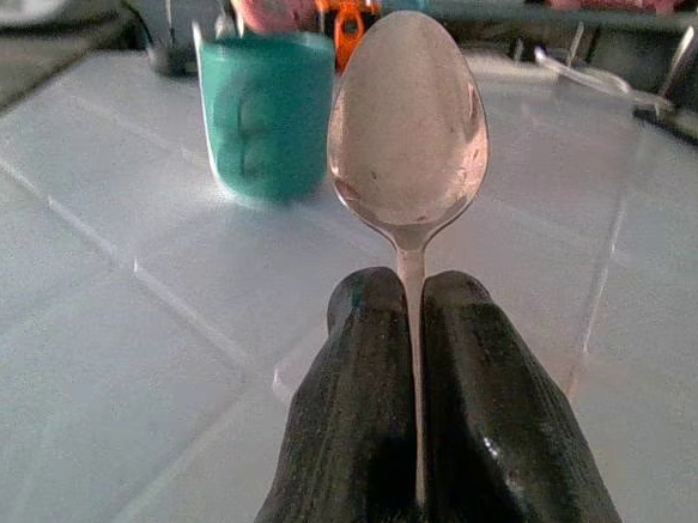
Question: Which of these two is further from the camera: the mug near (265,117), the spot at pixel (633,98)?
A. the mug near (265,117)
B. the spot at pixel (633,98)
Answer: B.

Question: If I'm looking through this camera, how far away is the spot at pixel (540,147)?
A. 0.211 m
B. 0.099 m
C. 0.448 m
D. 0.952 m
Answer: C.

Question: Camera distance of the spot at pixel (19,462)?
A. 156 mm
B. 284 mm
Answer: A.

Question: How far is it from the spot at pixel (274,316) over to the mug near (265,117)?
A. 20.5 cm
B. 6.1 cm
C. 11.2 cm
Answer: C.

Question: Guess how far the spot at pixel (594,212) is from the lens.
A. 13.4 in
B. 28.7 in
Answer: A.

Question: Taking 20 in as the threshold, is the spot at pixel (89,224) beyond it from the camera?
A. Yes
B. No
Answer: B.

